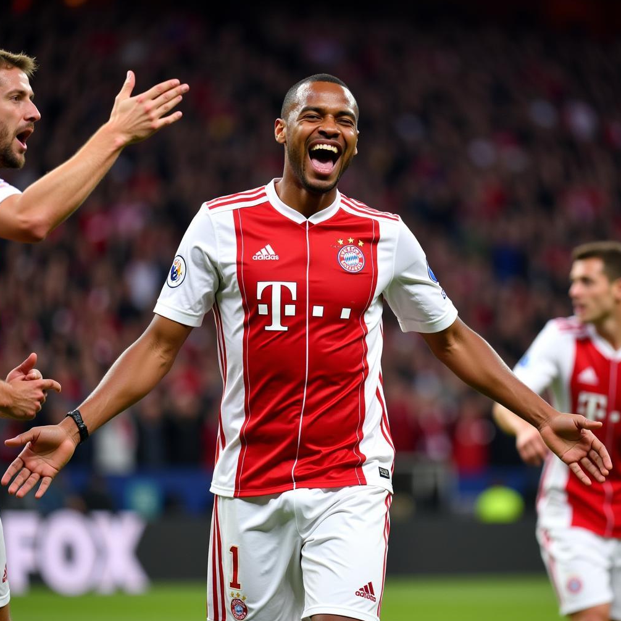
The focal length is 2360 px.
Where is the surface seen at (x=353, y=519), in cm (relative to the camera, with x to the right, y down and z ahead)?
(18, 85, 963)

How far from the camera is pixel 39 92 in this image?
38.2 meters

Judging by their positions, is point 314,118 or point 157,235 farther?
point 157,235

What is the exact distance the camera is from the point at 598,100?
161 feet

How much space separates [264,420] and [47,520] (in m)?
13.1

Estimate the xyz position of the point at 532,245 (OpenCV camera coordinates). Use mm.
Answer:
(3794, -1103, 40346)

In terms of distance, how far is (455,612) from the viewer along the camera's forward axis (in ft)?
73.2

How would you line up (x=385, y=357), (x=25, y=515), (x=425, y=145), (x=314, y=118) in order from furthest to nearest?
(x=425, y=145) → (x=385, y=357) → (x=25, y=515) → (x=314, y=118)

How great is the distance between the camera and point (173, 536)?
23.8 metres

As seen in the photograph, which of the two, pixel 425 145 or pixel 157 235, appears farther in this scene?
pixel 425 145

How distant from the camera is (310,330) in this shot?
9.84 metres

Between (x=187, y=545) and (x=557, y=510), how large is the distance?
11.1 m

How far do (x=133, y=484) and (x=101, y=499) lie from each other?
1.93 meters

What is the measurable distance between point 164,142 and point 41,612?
18.4 m

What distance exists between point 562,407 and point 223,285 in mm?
4328

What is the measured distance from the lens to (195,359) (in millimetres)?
30999

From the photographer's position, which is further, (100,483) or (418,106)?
(418,106)

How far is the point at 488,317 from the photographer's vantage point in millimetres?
36939

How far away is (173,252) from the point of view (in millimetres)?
33311

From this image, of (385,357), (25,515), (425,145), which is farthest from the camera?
(425,145)

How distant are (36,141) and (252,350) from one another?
2716 cm

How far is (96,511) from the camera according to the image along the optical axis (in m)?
24.1

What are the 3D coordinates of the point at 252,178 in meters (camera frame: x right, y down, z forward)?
(-0.96, -2.17, 38.81)
